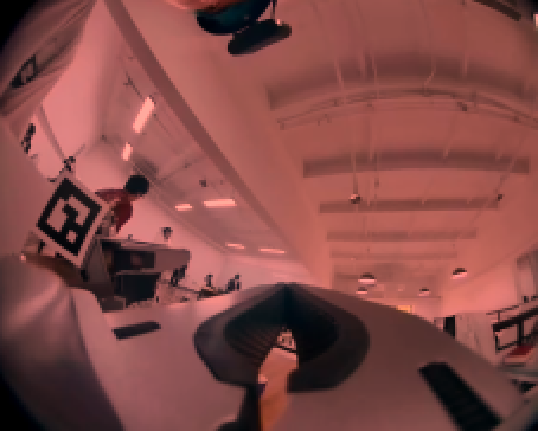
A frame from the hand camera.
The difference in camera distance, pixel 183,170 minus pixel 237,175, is nine feet.
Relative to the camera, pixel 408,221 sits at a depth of ten feet.
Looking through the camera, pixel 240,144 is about five feet away.
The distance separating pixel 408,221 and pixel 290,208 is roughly twelve feet.
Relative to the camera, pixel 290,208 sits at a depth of eight feet.
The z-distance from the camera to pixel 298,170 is nine feet.
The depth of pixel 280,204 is seven feet.
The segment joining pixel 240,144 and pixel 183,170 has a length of thirteen feet.
